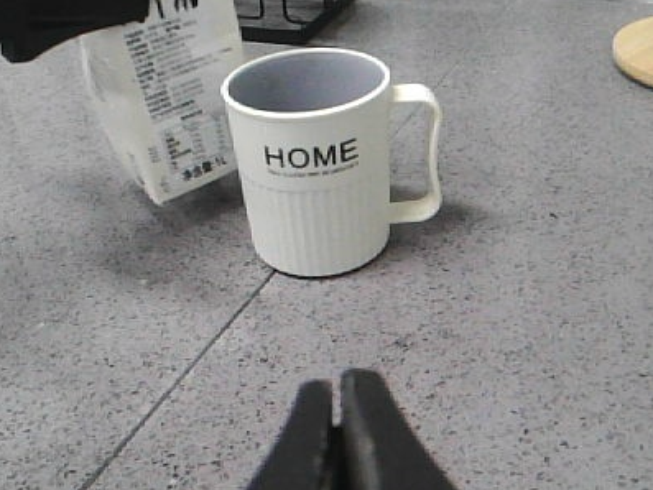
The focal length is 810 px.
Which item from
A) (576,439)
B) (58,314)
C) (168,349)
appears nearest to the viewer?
(576,439)

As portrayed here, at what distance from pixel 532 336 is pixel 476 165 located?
0.520 feet

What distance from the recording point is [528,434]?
327mm

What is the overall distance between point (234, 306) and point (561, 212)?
189 millimetres

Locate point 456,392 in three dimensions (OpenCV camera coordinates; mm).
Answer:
(55, 63, 348)

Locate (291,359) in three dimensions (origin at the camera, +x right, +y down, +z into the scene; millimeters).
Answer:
(-16, 52, 373)

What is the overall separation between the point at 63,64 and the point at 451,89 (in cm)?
33.5

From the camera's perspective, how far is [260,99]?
414 millimetres

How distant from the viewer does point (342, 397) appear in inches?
4.31

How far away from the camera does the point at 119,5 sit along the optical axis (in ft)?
1.23

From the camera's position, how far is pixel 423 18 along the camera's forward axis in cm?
71.7

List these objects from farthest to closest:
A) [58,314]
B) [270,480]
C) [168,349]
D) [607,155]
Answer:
[607,155]
[58,314]
[168,349]
[270,480]

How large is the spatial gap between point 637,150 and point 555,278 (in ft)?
0.47

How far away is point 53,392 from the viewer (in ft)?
1.21

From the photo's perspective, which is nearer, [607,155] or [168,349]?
[168,349]

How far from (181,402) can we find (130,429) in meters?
0.02

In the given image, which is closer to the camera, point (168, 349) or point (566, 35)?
point (168, 349)

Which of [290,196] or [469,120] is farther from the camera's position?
[469,120]

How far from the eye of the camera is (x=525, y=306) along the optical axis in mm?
390

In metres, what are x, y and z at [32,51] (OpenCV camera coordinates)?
(-0.132, -0.087, 0.362)

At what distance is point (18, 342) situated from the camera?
0.40 meters

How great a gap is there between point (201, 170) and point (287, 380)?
144 millimetres

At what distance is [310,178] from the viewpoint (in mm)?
379
